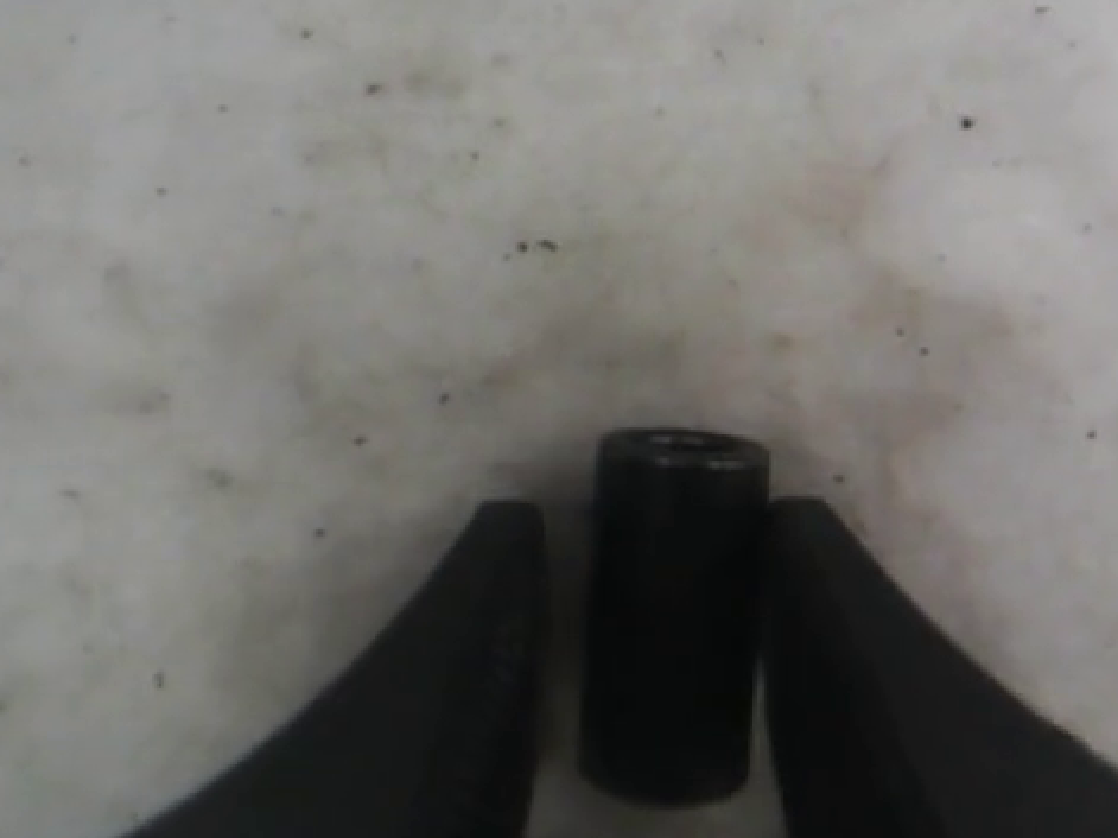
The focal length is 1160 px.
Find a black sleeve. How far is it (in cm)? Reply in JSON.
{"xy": [677, 608], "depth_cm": 10.9}
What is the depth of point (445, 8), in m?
0.121
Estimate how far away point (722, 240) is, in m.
0.125
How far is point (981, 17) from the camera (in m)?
0.128
